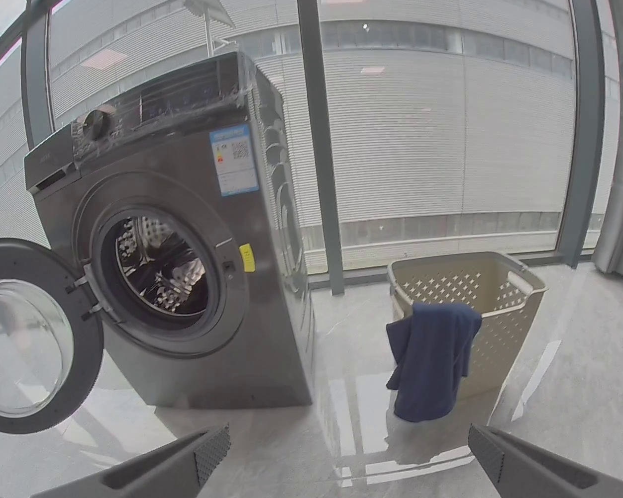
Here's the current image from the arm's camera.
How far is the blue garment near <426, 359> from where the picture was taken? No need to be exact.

18 inches.

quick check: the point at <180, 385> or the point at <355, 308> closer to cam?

The point at <180, 385>.

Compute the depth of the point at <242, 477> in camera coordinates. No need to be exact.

19 inches.

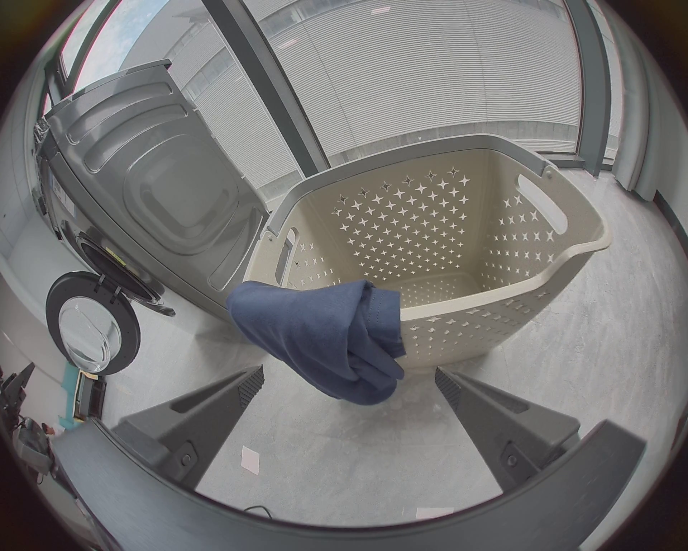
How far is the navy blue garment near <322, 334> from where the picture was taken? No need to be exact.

5 inches.

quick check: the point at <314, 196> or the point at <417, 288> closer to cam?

The point at <314, 196>.

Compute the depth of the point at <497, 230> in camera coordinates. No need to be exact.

11 inches.

